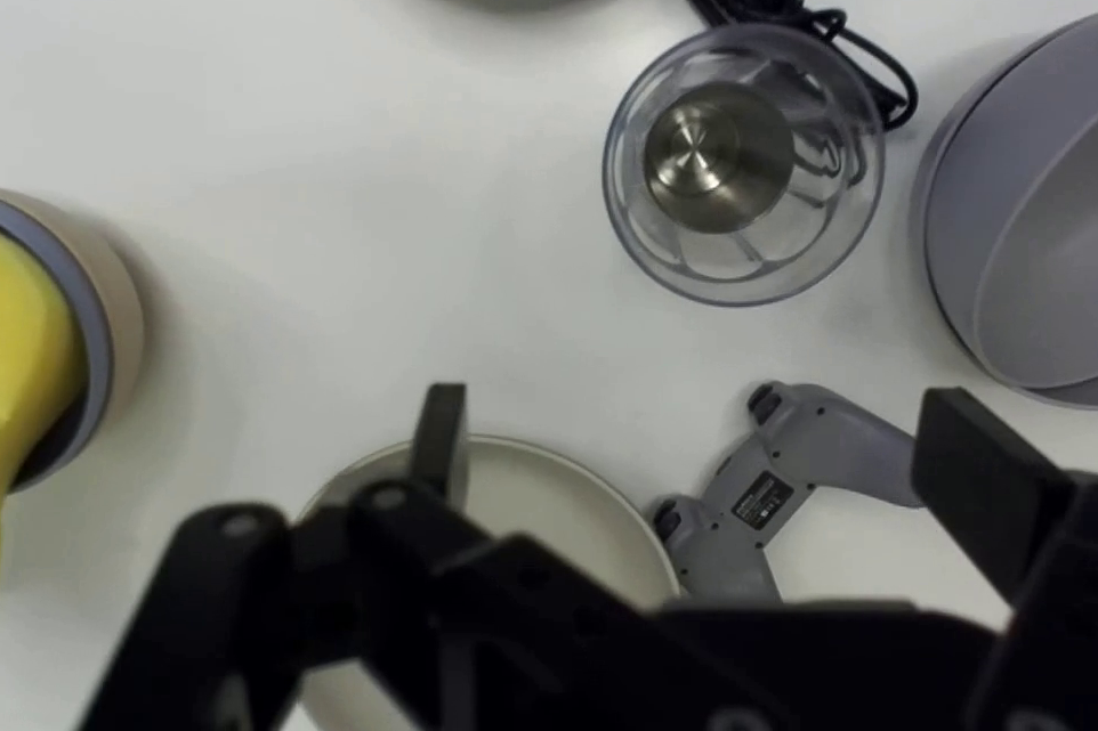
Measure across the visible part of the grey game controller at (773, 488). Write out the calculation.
Physical size: about 12.9 cm
Endpoints: (670, 555), (883, 419)
Size in the image = sqrt((883 - 670)^2 + (555 - 419)^2) = 253 px
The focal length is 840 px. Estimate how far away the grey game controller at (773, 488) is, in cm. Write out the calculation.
Depth = focal length * physical size / size in the image = 840 * 12.9 / 253 = 42.8 cm
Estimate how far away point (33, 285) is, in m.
0.349
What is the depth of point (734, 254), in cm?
31.2
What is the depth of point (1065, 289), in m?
0.399
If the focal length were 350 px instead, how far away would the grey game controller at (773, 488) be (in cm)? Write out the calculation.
Depth = focal length * physical size / size in the image = 350 * 12.9 / 253 = 17.8 cm
